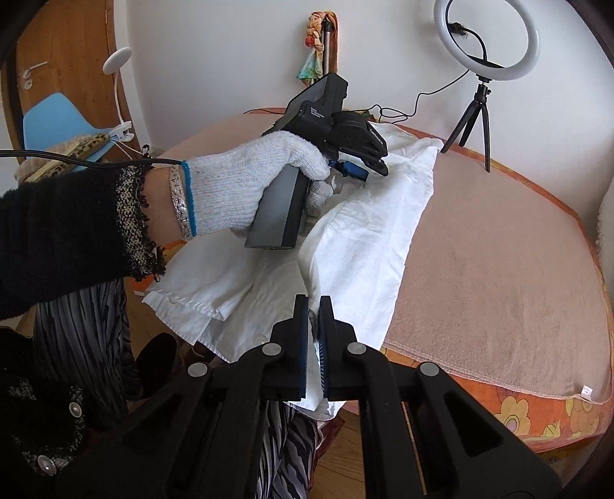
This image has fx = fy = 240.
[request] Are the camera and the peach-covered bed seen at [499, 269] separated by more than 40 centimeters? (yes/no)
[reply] No
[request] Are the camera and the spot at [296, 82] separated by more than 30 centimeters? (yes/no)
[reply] Yes
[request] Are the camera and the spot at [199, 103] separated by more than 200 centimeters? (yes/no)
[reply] No
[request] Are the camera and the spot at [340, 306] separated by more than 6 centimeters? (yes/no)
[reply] Yes
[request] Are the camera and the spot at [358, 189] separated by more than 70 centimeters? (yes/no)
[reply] No
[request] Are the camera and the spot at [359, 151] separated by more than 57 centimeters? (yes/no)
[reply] No
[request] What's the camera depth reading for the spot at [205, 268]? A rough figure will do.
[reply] Maybe 23 centimeters.
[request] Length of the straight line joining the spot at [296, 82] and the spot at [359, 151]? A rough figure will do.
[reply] It's about 60 centimeters.
